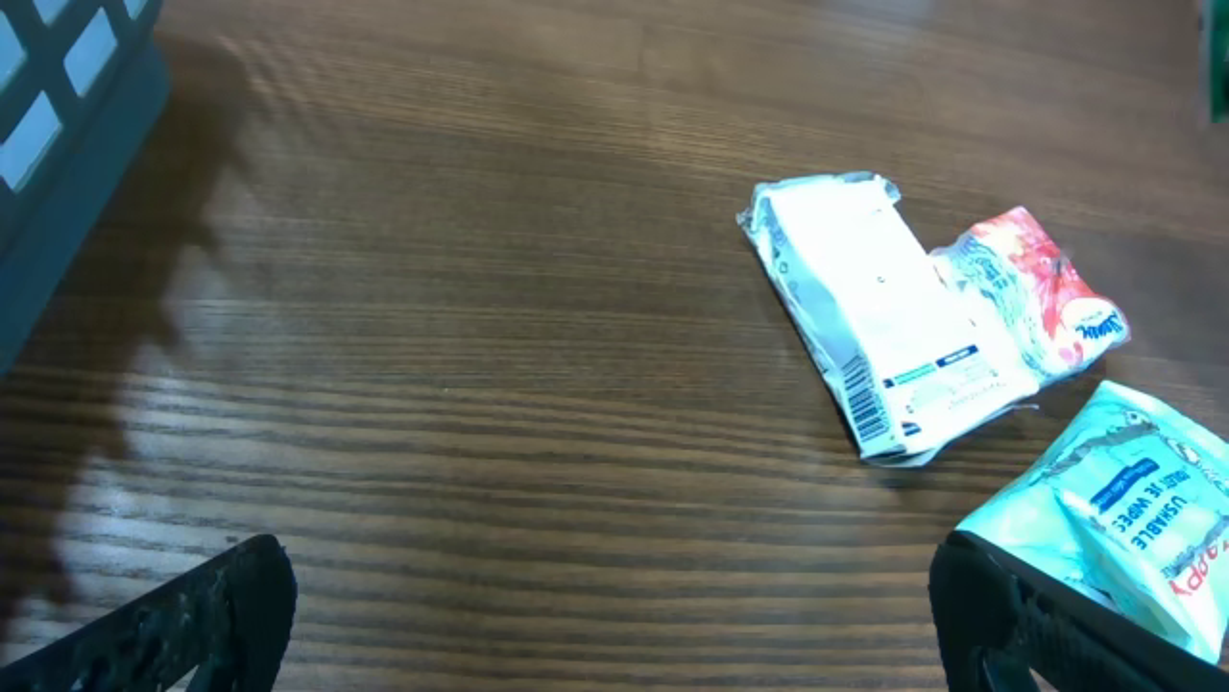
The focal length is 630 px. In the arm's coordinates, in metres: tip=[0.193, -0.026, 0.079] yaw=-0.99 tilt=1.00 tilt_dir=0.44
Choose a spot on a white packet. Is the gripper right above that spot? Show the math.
White packet: pixel (884, 316)
Spot straight below the gripper: (537, 632)
Error right in the picture: about 0.120 m
Error up in the picture: about 0.110 m
Picture right, in the arm's axes = (cos(yaw), sin(yaw)) = (cos(-0.99), sin(-0.99)) = (0.549, -0.836)
Picture up, in the arm's axes = (-sin(yaw), cos(yaw)) = (0.836, 0.549)
Move = error right * picture right + error up * picture up = 0.120 * (0.549, -0.836) + 0.110 * (0.836, 0.549) = (0.158, -0.040) m
Goal = tip + move = (0.193, -0.026) + (0.158, -0.040) = (0.351, -0.066) m
Distance to move = sqrt(0.158^2 + (-0.040)^2) = 0.163 m
Lined up (within 0.02 m)? 0.163 >= 0.02, so no
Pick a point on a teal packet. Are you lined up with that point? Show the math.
Teal packet: pixel (1133, 502)
Spot straight below the gripper: (537, 632)
Error right in the picture: about 0.177 m
Error up in the picture: about 0.037 m
Picture right, in the arm's axes = (cos(yaw), sin(yaw)) = (cos(-0.99), sin(-0.99)) = (0.549, -0.836)
Picture up, in the arm's axes = (-sin(yaw), cos(yaw)) = (0.836, 0.549)
Move = error right * picture right + error up * picture up = 0.177 * (0.549, -0.836) + 0.037 * (0.836, 0.549) = (0.128, -0.128) m
Goal = tip + move = (0.193, -0.026) + (0.128, -0.128) = (0.321, -0.154) m
Distance to move = sqrt(0.128^2 + (-0.128)^2) = 0.181 m
Lined up (within 0.02 m)? 0.181 >= 0.02, so no
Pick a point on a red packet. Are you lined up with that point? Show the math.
Red packet: pixel (1030, 289)
Spot straight below the gripper: (537, 632)
Error right in the picture: about 0.192 m
Error up in the picture: about 0.131 m
Picture right, in the arm's axes = (cos(yaw), sin(yaw)) = (cos(-0.99), sin(-0.99)) = (0.549, -0.836)
Picture up, in the arm's axes = (-sin(yaw), cos(yaw)) = (0.836, 0.549)
Move = error right * picture right + error up * picture up = 0.192 * (0.549, -0.836) + 0.131 * (0.836, 0.549) = (0.215, -0.089) m
Goal = tip + move = (0.193, -0.026) + (0.215, -0.089) = (0.408, -0.115) m
Distance to move = sqrt(0.215^2 + (-0.089)^2) = 0.233 m
Lined up (within 0.02 m)? 0.233 >= 0.02, so no
